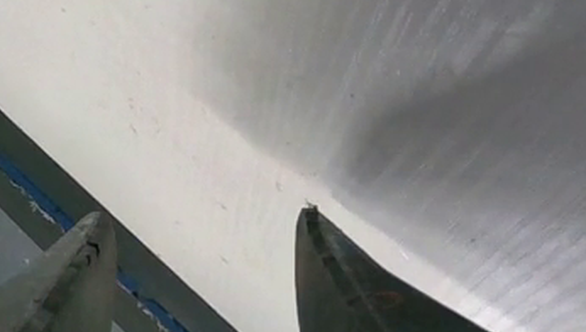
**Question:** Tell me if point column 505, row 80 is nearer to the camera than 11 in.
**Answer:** yes

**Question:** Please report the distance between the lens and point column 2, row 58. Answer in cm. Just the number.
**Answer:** 24.5

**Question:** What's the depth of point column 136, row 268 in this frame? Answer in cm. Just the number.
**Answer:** 29.9

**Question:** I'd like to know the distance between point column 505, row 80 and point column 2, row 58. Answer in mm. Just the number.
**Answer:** 190

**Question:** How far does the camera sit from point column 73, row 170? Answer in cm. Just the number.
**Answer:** 26.7

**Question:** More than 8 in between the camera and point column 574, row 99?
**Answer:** no

